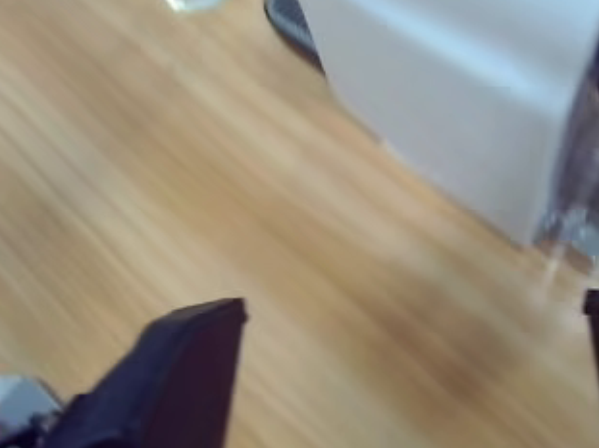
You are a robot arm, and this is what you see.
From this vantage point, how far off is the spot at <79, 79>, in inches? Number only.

19.3

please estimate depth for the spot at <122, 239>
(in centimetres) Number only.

42.2

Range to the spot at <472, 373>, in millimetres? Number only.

319

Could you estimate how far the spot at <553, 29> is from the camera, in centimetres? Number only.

20.0

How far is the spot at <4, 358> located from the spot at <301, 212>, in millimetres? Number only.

218

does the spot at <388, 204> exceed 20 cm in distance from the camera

Yes.

